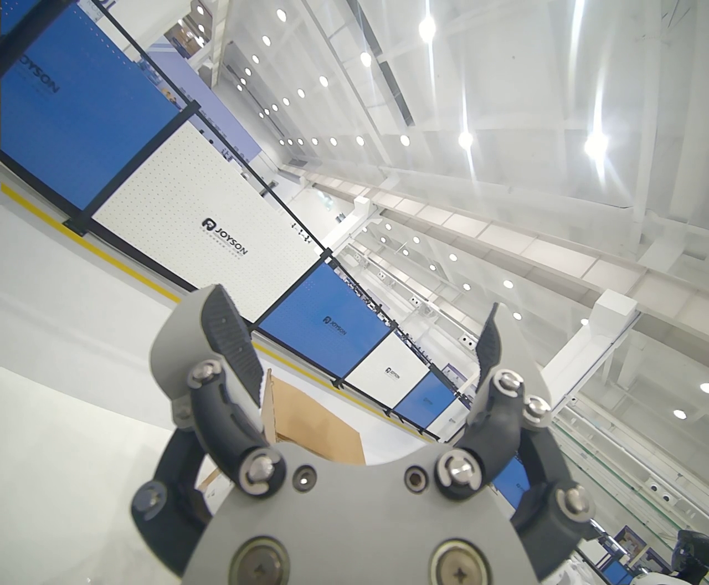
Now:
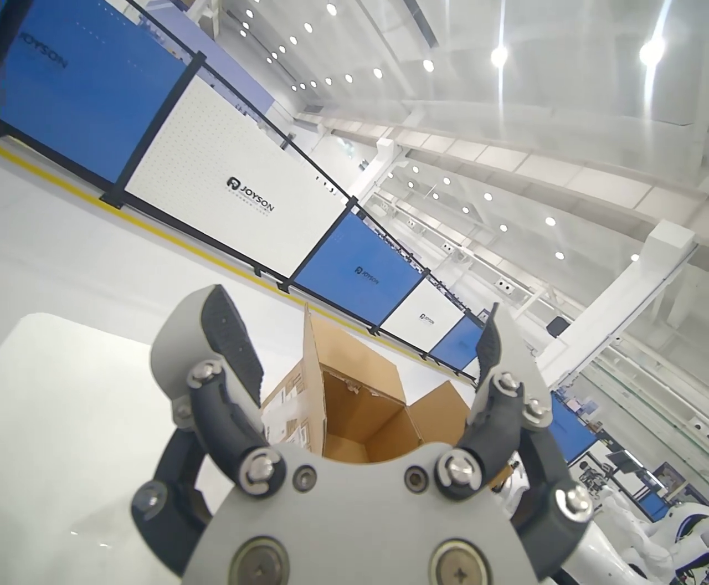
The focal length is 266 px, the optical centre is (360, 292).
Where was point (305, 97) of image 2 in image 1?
[291, 152]
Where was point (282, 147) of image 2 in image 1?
[262, 194]
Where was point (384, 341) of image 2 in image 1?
[347, 395]
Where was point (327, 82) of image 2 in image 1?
[313, 142]
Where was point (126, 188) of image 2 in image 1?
[94, 216]
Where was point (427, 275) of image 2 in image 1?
[395, 328]
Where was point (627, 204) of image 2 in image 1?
[576, 274]
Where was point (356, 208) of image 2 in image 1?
[329, 259]
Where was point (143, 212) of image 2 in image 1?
[107, 242]
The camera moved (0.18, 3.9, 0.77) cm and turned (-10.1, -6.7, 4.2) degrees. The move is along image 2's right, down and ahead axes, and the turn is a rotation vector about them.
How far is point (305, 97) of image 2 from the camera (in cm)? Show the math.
In image 1: (291, 152)
Lens distortion: small
Without the rotation = (291, 152) rotated by (10.1, 6.7, -4.2) degrees = (305, 95)
Shift in y = 95 − 97 = -2 px, too small to triangulate
Depth ≈ 1258.4 cm
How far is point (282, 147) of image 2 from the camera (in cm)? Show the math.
In image 1: (262, 194)
Lens distortion: small
Without the rotation = (262, 194) rotated by (10.1, 6.7, -4.2) degrees = (281, 149)
Shift in y = 149 − 147 = 2 px, too small to triangulate
Depth ≈ 218.2 cm
